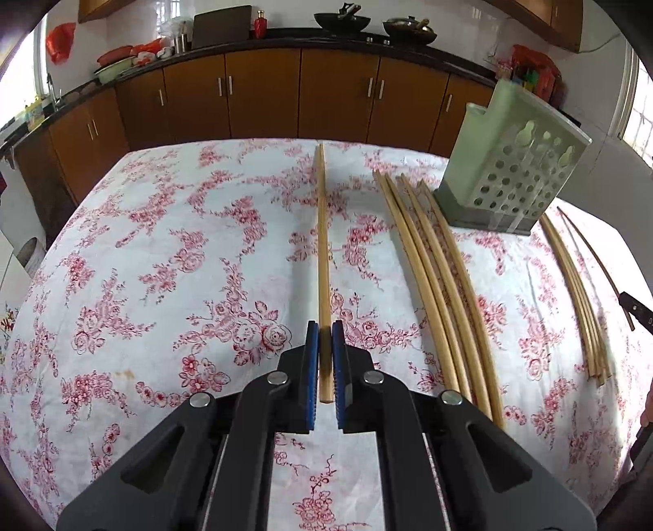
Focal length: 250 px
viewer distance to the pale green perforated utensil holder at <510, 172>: 161 mm.
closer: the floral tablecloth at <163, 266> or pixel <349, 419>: Pixel <349, 419>.
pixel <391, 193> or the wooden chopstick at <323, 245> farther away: Pixel <391, 193>.
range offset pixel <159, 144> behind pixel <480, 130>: 1026 mm.
